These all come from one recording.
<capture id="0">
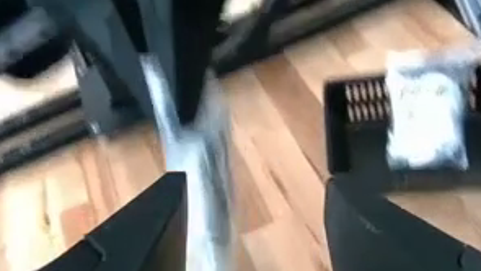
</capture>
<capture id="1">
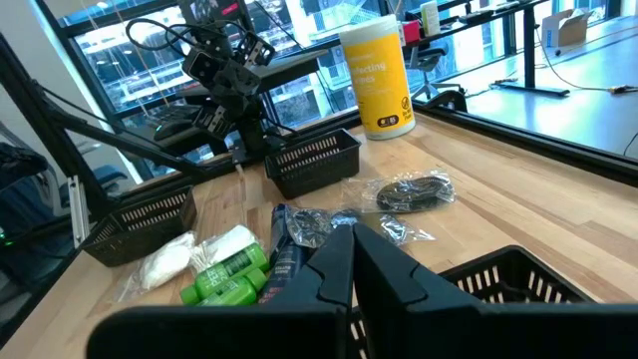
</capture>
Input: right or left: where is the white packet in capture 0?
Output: Right
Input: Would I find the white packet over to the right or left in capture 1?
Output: Left
